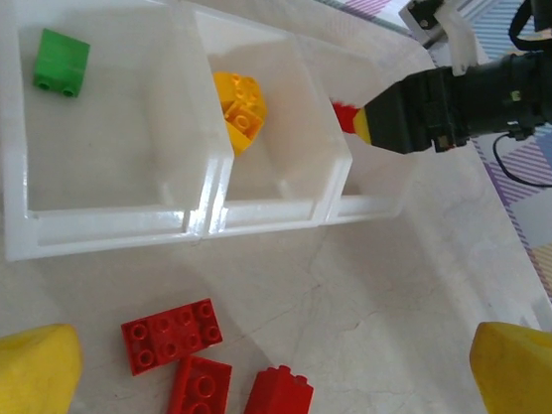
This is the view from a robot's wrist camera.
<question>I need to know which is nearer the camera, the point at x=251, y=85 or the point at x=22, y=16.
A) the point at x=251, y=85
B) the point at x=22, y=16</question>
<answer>B</answer>
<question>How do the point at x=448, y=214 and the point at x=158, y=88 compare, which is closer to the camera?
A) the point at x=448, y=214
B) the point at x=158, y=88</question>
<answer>B</answer>
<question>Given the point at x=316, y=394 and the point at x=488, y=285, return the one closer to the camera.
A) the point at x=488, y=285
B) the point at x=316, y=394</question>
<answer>B</answer>
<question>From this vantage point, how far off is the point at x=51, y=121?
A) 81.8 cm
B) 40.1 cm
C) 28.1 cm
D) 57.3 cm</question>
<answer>C</answer>
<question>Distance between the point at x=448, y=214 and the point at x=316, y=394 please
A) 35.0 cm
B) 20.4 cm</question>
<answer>A</answer>
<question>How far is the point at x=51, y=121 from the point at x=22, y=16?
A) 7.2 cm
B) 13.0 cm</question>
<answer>A</answer>
